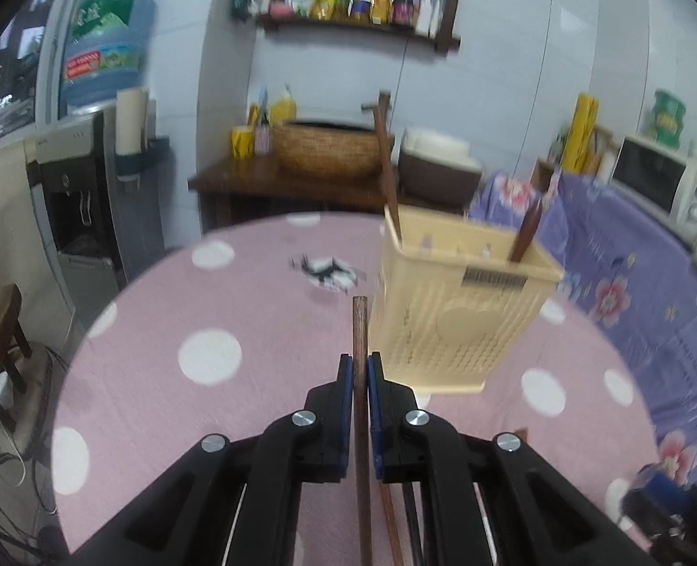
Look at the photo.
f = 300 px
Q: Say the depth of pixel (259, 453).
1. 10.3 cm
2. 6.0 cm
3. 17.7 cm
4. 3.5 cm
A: 2.
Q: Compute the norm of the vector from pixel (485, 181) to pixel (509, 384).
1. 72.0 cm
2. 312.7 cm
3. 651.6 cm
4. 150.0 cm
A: 1.
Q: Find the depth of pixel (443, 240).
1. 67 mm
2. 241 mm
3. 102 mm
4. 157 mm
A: 2.
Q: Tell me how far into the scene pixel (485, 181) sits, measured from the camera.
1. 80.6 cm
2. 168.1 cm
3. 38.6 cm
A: 1.
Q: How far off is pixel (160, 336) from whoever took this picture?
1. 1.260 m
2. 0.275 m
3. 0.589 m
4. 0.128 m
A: 2.
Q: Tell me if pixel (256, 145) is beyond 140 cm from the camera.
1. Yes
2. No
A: 2.
